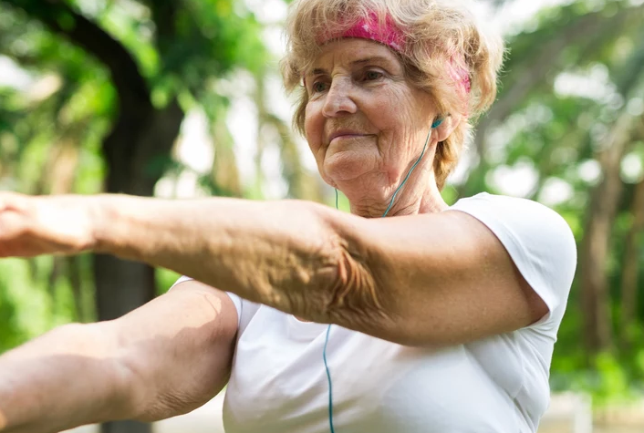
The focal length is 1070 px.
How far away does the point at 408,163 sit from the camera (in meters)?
1.87

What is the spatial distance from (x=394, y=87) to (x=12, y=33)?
36.2 feet

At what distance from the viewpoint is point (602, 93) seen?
31.6ft

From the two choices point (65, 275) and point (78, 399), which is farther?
point (65, 275)

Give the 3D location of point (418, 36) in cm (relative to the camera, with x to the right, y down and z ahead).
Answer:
(16, -30, 181)

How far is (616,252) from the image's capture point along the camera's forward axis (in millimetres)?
16062

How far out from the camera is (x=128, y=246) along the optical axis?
1159mm

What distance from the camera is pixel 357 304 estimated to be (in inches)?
55.5

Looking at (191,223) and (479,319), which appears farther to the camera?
(479,319)

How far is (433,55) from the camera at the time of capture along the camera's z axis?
183 centimetres

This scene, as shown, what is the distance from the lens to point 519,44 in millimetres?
9387

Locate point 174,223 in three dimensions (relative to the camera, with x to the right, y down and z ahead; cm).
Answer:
(-16, 1, 119)

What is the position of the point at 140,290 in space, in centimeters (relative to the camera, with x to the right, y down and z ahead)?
(-165, 67, 964)

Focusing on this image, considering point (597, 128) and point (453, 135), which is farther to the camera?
point (597, 128)

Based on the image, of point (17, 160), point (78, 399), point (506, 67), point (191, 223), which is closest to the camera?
point (191, 223)

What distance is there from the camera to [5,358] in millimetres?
1380

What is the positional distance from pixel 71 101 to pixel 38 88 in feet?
1.43

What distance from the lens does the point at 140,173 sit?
9440 mm

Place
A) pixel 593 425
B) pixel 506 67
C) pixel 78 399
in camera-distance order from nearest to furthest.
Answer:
1. pixel 78 399
2. pixel 506 67
3. pixel 593 425

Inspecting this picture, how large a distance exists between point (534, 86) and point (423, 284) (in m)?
7.52

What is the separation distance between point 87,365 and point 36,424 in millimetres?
122

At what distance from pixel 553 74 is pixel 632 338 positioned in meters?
7.51

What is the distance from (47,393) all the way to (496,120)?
6193 mm
